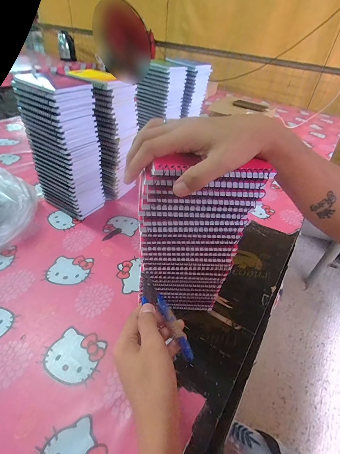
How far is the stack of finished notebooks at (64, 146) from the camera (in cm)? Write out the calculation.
Edges: (59, 74), (76, 219)
Physical size ≈ 33.2 cm
Size in pixels = √((76 - 59)² + (219 - 74)²) = 146 px
Focal length ≈ 240 px
Distance from the camera = focal length × physical size / size in pixels = 240 × 33.2 / 146 = 54.6 cm
